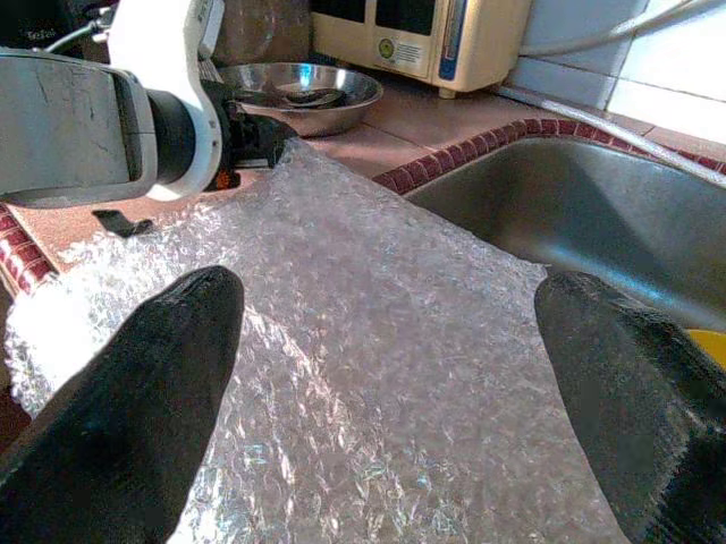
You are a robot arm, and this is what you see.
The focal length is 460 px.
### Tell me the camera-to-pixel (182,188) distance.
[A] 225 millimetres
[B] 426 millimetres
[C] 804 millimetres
A

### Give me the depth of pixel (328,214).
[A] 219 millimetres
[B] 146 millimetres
A

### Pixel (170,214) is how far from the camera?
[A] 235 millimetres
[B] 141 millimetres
A

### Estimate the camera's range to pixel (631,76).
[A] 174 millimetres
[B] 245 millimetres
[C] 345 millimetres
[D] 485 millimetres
D

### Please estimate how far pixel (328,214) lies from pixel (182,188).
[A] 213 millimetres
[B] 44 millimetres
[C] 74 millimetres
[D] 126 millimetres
C

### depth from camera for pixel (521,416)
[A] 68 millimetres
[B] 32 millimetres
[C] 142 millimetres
C

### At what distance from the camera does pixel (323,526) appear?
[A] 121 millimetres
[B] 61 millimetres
A

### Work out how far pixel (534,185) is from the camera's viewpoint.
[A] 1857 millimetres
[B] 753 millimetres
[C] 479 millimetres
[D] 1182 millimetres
C

